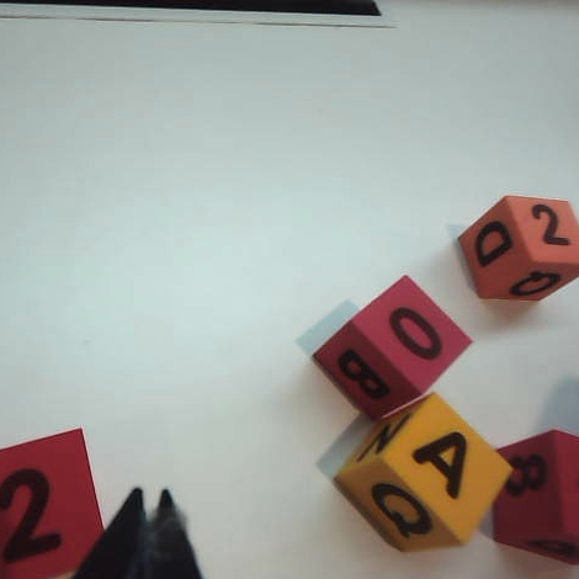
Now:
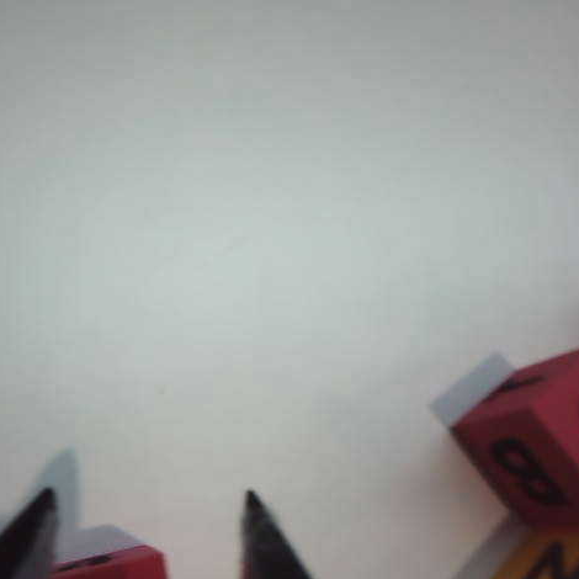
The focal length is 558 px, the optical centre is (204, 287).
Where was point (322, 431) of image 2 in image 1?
[213, 364]
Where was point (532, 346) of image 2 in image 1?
[374, 294]
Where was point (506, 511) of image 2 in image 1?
[357, 411]
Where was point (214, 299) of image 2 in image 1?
[124, 275]
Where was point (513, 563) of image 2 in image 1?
[361, 446]
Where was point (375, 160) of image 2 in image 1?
[246, 166]
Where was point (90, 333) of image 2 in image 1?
[27, 305]
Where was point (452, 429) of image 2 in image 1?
[313, 356]
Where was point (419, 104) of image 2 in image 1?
[280, 122]
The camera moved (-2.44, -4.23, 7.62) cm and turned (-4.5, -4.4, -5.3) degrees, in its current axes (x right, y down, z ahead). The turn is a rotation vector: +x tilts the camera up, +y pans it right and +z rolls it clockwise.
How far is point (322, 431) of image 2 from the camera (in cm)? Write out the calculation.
In image 1: (213, 364)
Lens distortion: small
Without the rotation = (213, 364) rotated by (4.5, 4.4, 5.3) degrees = (251, 322)
Parallax in y = 322 − 431 = -109 px
Pixels from centre = 322 − 287 = 35 px
Depth = (focal length × move down − pixels from centre × move ahead) ÷ parallax = (558 × (-4.23) − 35 × 7.62) ÷ (-109) = (-2360.34 − 266.7) ÷ (-109) = -2627.04 ÷ (-109) = 24.1 cm
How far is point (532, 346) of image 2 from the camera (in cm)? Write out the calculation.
In image 1: (374, 294)
Lens distortion: small
Without the rotation = (374, 294) rotated by (4.5, 4.4, 5.3) degrees = (423, 268)
Parallax in x = 423 − 532 = -109 px
Pixels from centre = 423 − 204 = 219 px
Depth = (focal length × move right − pixels from centre × move ahead) ÷ parallax = (558 × (-2.44) − 219 × 7.62) ÷ (-109) = (-1361.52 − 1668.78) ÷ (-109) = -3030.3 ÷ (-109) = 27.8 cm
